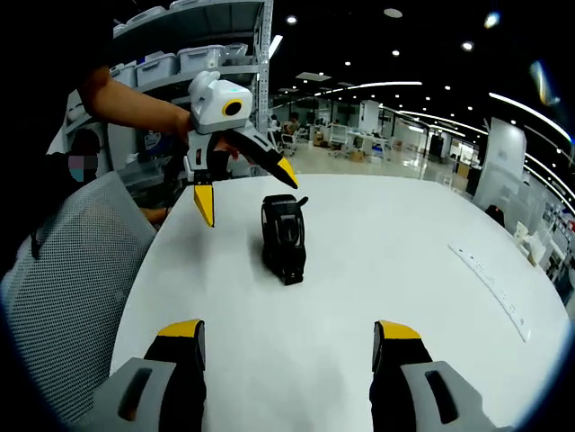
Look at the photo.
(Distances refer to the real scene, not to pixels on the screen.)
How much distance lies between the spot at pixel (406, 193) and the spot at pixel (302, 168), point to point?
295.9cm
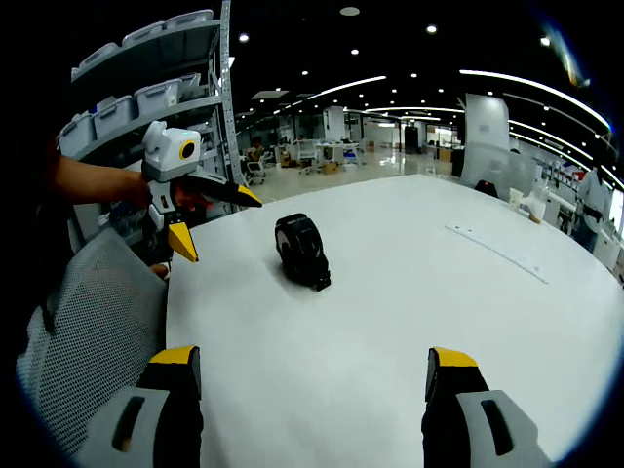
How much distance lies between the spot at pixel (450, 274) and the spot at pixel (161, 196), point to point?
42.7cm
